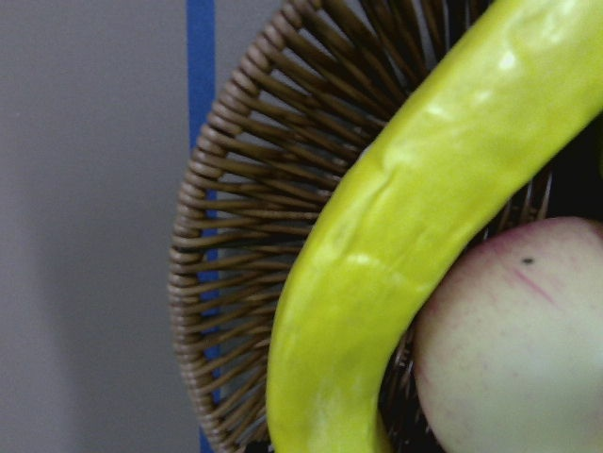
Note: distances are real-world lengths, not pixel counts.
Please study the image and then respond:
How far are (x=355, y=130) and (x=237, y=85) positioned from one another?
0.133 ft

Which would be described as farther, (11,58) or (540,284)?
(11,58)

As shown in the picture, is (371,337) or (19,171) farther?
(19,171)

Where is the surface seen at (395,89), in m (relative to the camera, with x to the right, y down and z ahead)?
(0.028, -0.041, 0.131)

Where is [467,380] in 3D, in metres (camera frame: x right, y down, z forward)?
(0.038, 0.036, 0.100)

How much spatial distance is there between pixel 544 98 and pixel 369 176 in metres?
0.04

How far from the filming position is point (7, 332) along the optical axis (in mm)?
193

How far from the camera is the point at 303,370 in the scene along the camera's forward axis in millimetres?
103

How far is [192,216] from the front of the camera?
0.414ft

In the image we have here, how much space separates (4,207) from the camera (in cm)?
17.7

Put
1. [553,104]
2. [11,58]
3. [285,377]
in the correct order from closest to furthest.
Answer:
[553,104], [285,377], [11,58]

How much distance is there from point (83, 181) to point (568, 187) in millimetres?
167

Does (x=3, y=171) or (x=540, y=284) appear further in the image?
(x=3, y=171)

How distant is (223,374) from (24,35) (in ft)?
0.47

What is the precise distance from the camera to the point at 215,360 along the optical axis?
14.5 centimetres

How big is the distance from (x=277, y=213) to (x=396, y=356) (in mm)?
59

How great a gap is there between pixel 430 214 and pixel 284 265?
2.69 inches

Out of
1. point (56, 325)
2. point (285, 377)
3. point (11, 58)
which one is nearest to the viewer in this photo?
point (285, 377)

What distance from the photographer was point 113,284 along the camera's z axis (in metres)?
0.18

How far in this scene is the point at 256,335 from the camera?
0.15 m

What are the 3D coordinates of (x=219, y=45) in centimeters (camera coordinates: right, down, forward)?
(-2.9, -6.2, 15.0)

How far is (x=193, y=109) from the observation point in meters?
0.16

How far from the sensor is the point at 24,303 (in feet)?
0.62
